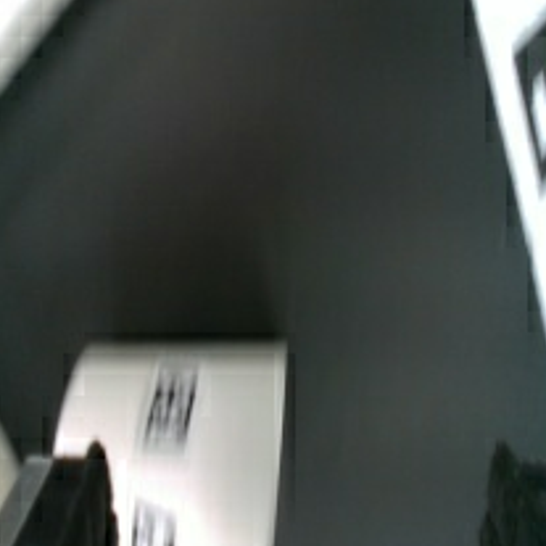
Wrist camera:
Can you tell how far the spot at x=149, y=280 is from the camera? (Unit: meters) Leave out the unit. 0.238
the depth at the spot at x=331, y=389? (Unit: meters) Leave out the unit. 0.253
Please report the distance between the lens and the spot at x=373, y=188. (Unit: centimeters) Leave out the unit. 23.3
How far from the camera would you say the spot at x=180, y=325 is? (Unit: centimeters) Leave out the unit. 24.3
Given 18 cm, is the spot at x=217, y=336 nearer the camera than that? nope
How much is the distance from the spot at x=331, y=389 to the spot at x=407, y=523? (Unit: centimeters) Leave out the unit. 7.5
